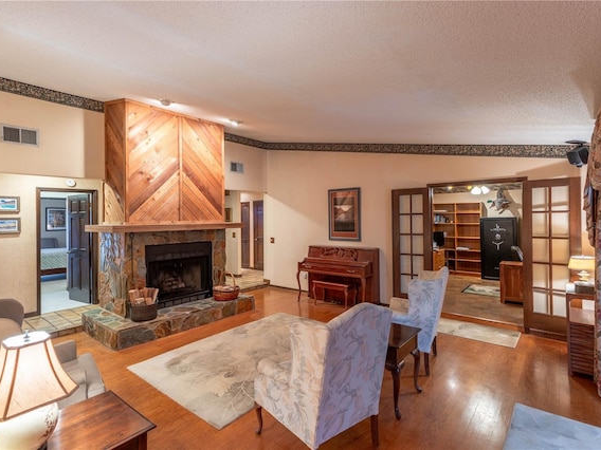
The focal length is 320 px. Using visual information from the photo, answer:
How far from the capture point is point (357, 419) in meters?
2.11

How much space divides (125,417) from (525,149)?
5.29 metres

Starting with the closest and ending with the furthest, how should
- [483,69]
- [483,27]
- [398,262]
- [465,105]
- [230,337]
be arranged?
[483,27] → [483,69] → [465,105] → [230,337] → [398,262]

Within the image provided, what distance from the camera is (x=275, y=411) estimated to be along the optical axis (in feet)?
7.00

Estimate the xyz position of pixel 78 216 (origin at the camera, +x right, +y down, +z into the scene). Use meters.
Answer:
(-3.93, -0.16, 5.58)

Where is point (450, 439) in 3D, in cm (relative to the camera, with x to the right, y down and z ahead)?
(105, 152, 230)

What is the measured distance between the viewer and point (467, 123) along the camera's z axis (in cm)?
352

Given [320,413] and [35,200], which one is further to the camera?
[35,200]

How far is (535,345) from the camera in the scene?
158 inches

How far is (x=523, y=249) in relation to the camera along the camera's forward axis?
4515 mm

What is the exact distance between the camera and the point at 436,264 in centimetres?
823

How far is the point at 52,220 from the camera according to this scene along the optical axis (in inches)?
331

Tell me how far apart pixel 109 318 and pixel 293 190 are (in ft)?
13.3

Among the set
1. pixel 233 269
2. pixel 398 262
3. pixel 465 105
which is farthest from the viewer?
pixel 233 269

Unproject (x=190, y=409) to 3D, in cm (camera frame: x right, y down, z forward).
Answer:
(-90, 152, 261)

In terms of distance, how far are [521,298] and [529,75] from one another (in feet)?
16.4

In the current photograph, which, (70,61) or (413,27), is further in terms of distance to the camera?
(70,61)

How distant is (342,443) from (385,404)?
25.2 inches

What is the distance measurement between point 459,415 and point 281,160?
5.50 metres

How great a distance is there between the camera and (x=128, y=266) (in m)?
4.27

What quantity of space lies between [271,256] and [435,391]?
4786mm

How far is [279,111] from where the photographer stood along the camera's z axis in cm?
398

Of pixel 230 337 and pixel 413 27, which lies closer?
pixel 413 27
